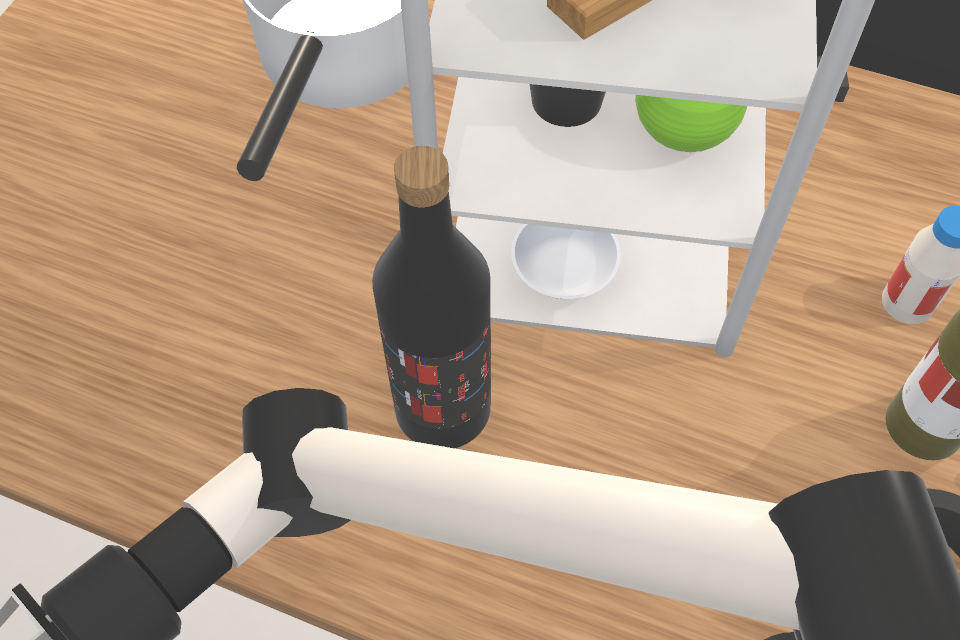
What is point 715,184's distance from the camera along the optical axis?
0.77 m

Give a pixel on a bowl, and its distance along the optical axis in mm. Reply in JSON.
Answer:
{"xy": [565, 260], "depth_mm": 907}

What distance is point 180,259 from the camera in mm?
924

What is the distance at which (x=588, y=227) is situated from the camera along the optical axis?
75.7 centimetres

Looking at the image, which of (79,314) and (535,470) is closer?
(535,470)

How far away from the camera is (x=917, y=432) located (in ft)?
2.62

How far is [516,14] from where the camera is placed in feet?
2.17

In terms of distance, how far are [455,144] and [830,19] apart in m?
0.54

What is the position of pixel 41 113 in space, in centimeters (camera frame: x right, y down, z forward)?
(-41.2, -19.4, 100.9)

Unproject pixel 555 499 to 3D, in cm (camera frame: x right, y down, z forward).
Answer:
(3.8, 9.0, 53.7)

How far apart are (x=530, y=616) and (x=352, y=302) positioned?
0.30m

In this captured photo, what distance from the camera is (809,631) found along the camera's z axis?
1.453 feet

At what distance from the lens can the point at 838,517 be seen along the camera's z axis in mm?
442

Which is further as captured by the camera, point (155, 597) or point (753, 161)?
point (753, 161)

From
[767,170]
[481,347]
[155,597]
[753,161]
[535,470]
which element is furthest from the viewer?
[767,170]

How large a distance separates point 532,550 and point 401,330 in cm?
19.1

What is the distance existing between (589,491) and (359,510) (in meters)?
0.16

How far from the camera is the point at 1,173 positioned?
973mm
